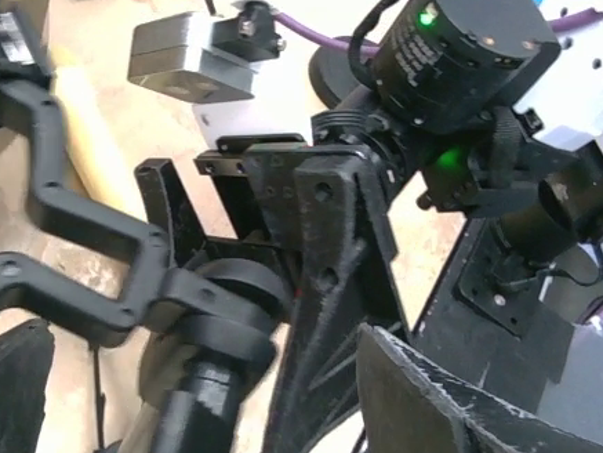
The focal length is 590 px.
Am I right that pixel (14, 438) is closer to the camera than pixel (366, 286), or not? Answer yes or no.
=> yes
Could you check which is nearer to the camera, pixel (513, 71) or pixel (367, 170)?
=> That would be pixel (367, 170).
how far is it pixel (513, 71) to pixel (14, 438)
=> About 23.7 cm, straight-line.
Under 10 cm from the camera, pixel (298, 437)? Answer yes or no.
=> no
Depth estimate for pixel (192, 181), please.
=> 47.2 cm, roughly.
